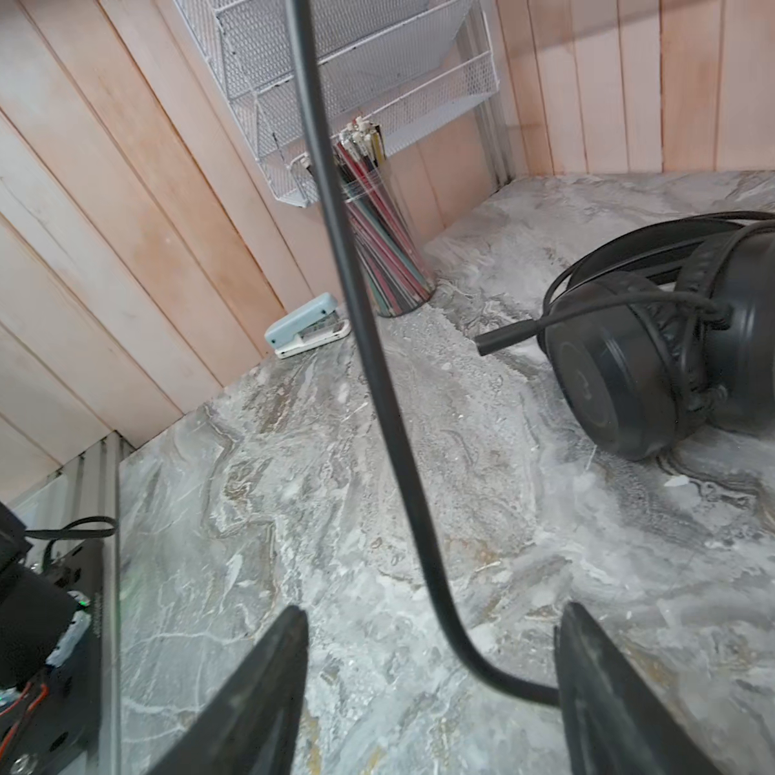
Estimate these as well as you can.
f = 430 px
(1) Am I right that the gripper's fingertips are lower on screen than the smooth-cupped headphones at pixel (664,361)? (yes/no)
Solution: Yes.
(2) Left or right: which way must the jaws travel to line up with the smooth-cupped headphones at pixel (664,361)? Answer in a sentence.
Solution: With respect to the fingers, the smooth-cupped headphones at pixel (664,361) is located on the right.
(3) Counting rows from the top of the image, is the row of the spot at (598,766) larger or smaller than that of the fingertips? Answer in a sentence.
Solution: The row number is larger for the spot at (598,766).
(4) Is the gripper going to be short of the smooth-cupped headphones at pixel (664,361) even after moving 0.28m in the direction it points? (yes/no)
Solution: No.
